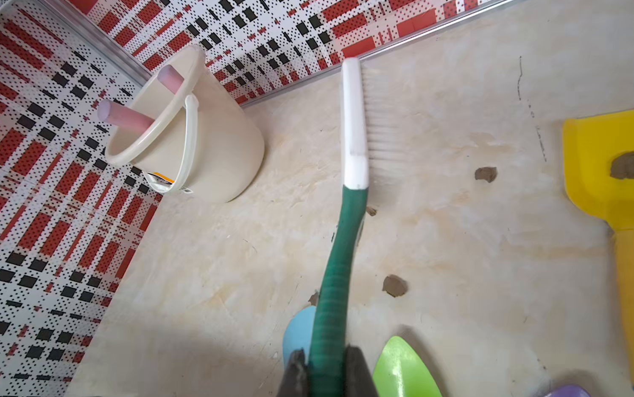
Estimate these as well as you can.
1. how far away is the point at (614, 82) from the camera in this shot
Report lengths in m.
0.270
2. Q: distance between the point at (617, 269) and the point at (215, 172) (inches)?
18.7
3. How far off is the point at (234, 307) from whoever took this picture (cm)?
40.6
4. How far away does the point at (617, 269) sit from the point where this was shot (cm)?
19.6
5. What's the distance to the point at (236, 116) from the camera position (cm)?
48.6
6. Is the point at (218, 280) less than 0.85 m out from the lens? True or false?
True.
